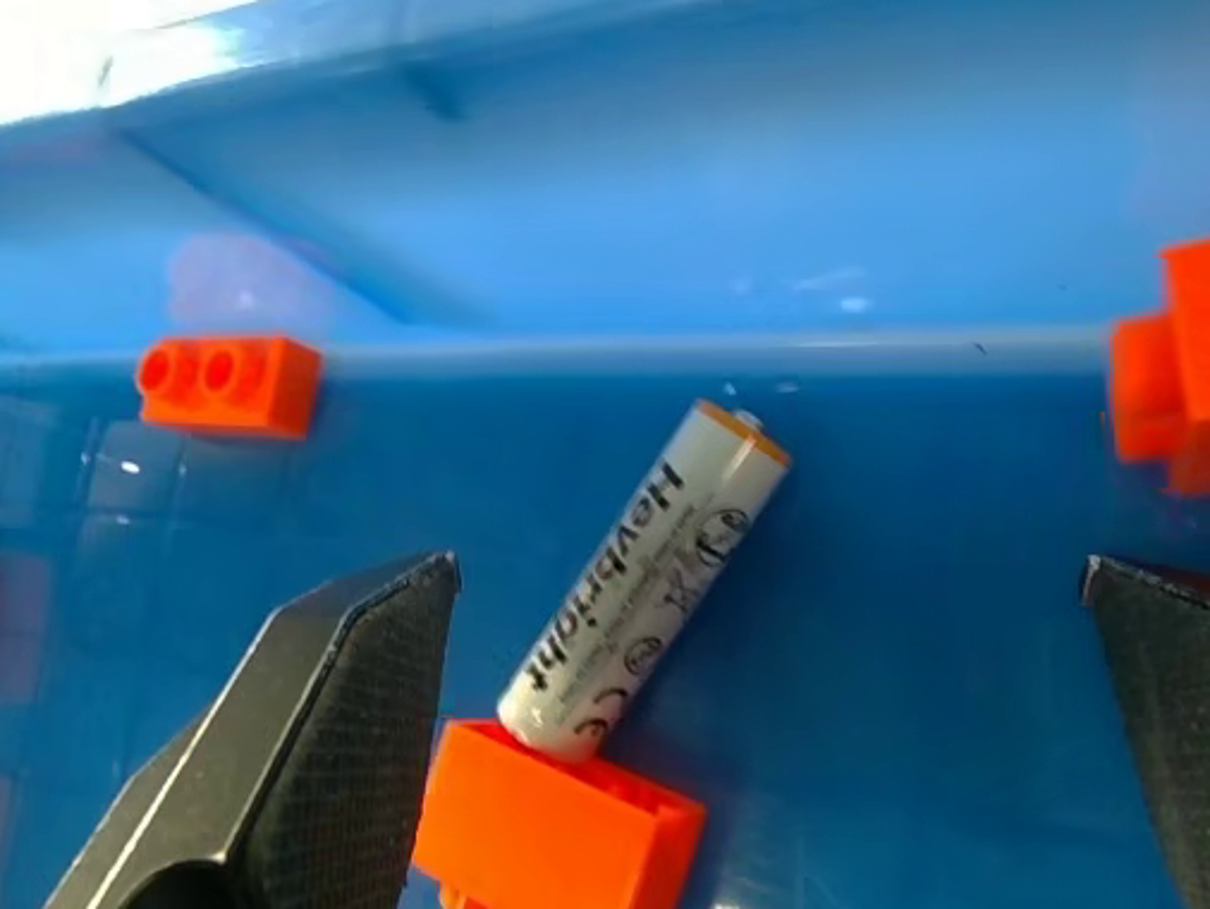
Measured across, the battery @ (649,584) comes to 1.5 centimeters.
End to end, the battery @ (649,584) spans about 5.3 centimeters.
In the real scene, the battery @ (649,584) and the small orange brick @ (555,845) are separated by 3.6 centimeters, point to point.
